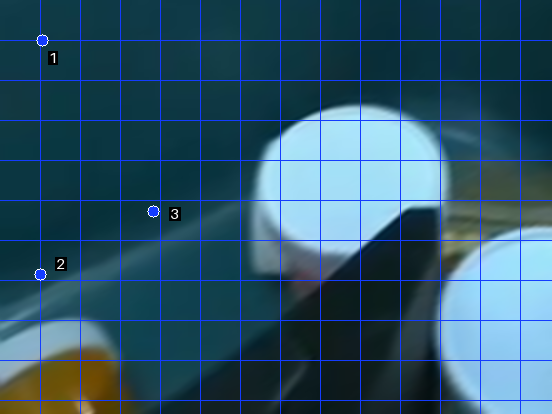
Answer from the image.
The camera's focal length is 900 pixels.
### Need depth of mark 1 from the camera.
6.5 inches

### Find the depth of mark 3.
7.8 inches

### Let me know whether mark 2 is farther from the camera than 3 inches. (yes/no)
yes

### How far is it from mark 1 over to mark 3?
1.8 inches

